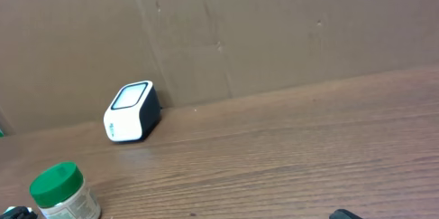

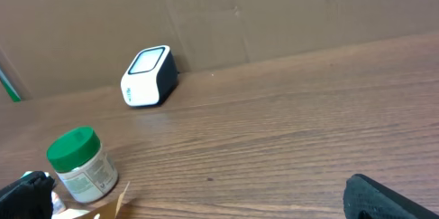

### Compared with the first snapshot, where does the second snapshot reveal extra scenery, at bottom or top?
Bottom.

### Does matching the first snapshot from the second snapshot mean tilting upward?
Yes.

